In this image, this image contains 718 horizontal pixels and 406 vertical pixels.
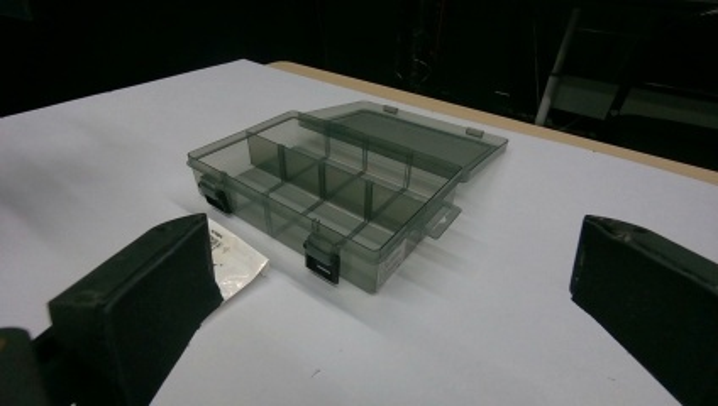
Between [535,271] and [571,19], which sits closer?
[535,271]

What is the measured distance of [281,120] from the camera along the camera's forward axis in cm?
38.1

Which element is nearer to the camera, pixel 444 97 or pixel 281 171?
pixel 281 171

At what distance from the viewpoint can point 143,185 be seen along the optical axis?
0.34 m

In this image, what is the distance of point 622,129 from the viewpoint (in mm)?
906

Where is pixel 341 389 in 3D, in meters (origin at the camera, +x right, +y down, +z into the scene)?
(-0.009, 0.099, 0.193)

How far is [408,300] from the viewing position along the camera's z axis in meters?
0.24

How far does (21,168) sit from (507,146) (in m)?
0.50

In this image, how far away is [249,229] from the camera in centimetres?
29.6

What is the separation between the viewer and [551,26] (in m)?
1.67

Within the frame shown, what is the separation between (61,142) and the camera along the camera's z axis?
0.41m

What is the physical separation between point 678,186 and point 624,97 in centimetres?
60.0

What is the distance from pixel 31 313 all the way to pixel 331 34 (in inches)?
68.98

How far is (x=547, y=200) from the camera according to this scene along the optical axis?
0.34m

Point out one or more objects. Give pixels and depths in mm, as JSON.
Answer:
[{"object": "packet", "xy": [232, 261], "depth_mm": 257}, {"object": "box", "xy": [327, 192], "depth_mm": 320}]

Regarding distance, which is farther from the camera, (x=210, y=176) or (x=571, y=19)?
(x=571, y=19)

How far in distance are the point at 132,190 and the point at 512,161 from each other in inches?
14.88

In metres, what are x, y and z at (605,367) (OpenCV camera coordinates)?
(0.140, 0.094, 0.208)
